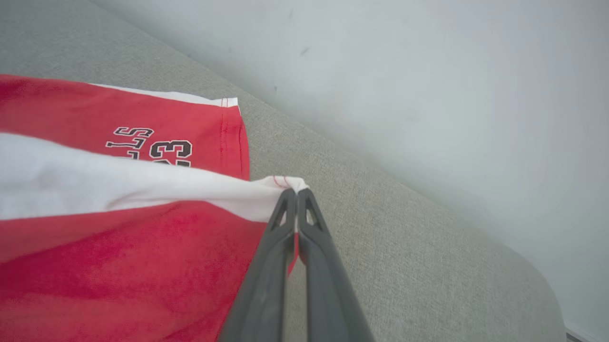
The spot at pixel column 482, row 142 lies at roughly 0.313 metres from the camera.
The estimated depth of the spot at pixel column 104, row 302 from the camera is 0.144 metres.
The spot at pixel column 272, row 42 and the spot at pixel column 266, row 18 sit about 0.030 metres from each other.
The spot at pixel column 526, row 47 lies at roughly 0.219 metres from the camera.
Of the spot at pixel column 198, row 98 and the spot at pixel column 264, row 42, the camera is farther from the spot at pixel column 264, row 42.
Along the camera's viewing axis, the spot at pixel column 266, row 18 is 0.306 metres out.
